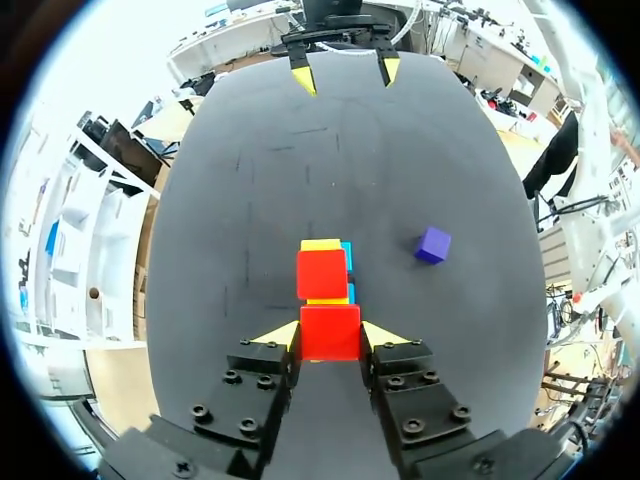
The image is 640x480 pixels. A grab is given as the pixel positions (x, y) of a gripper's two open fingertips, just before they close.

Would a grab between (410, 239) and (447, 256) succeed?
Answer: Yes

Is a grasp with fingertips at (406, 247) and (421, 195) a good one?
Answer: No

